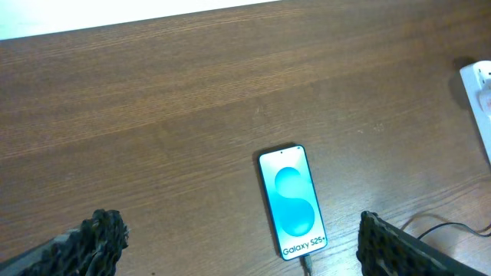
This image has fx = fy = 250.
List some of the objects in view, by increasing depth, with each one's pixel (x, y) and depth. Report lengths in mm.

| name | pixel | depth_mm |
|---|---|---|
| black charging cable | [308, 261] | 367 |
| blue smartphone | [286, 175] | 370 |

